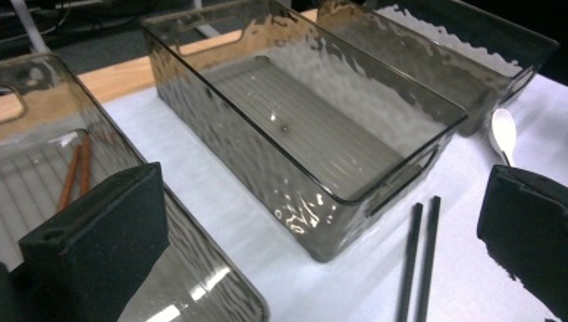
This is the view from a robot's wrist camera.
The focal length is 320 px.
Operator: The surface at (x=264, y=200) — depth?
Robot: About 25.4 cm.
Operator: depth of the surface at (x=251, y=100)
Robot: Roughly 35.3 cm.
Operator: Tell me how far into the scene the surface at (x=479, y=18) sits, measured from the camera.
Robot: Somewhere near 41.9 cm.
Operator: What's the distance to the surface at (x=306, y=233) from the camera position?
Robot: The camera is 22.5 cm from the surface at (x=306, y=233).
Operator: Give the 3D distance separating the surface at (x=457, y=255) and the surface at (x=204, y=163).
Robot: They're about 22.3 cm apart.
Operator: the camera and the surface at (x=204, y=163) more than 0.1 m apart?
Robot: yes
